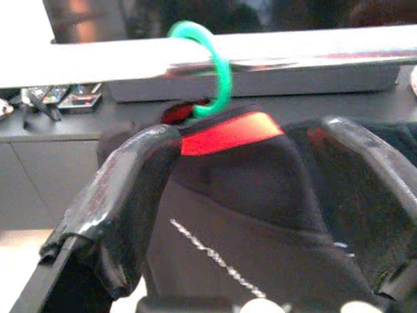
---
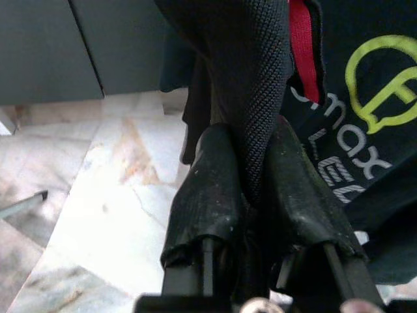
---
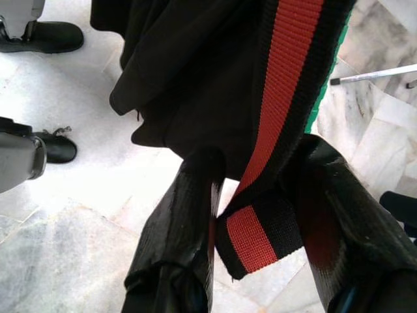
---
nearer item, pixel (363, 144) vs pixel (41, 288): pixel (41, 288)
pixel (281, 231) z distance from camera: 82 millimeters
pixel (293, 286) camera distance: 963 millimeters
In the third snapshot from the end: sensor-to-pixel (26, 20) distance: 844 millimeters
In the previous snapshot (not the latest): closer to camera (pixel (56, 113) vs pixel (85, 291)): pixel (85, 291)
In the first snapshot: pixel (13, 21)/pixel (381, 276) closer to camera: pixel (381, 276)
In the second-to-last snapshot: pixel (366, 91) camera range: 227 millimeters
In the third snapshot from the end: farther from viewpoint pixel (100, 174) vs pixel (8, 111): pixel (8, 111)
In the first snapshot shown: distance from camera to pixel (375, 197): 68 millimeters
